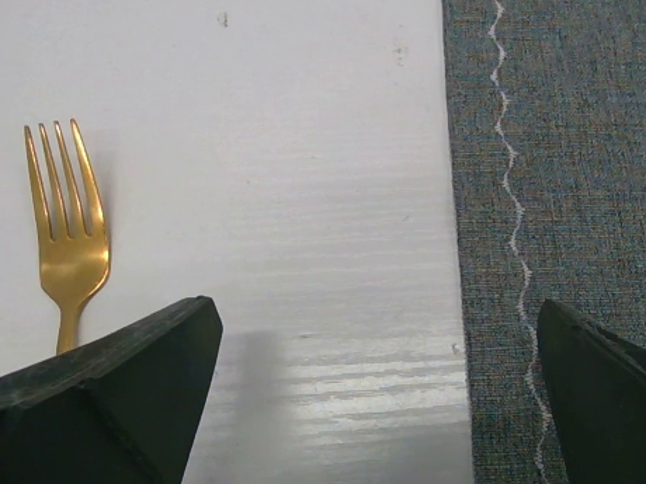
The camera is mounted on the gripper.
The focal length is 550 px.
Seen from the wrist camera, the gold fork is offset from the fingertips by 11.0 centimetres left.
The gripper's remaining advance to be level with the gold fork is 3.8 centimetres.
